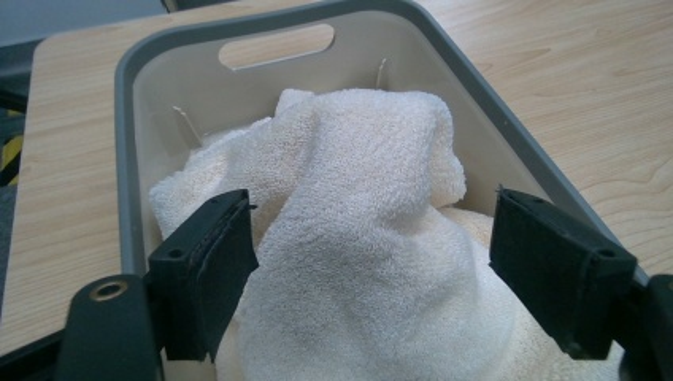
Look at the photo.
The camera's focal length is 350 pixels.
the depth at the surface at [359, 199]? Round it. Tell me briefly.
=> The camera sees the surface at [359, 199] at a depth of 5 inches.
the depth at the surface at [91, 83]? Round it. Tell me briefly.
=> The camera sees the surface at [91, 83] at a depth of 12 inches.
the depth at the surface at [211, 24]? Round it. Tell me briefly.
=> The camera sees the surface at [211, 24] at a depth of 9 inches.
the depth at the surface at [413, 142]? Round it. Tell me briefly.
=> The camera sees the surface at [413, 142] at a depth of 5 inches.
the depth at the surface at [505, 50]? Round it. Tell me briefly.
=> The camera sees the surface at [505, 50] at a depth of 14 inches.
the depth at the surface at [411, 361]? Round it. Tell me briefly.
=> The camera sees the surface at [411, 361] at a depth of 5 inches.
